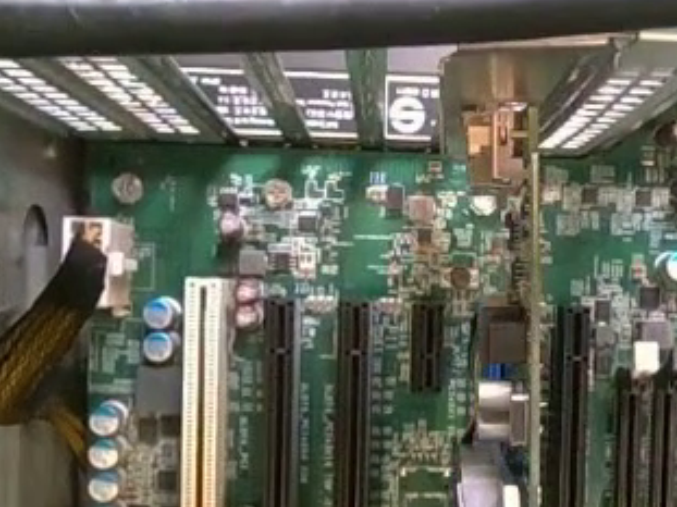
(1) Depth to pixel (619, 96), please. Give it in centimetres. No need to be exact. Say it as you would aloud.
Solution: seventeen centimetres
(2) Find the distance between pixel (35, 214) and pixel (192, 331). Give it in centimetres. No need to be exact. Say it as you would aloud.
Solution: five centimetres
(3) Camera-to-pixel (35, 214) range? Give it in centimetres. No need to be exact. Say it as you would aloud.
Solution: twenty-four centimetres
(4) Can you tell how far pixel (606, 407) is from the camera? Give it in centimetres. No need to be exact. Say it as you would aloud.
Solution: twenty-four centimetres
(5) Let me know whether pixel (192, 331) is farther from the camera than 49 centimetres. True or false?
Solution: false
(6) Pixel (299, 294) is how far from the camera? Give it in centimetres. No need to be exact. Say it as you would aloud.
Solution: twenty-five centimetres
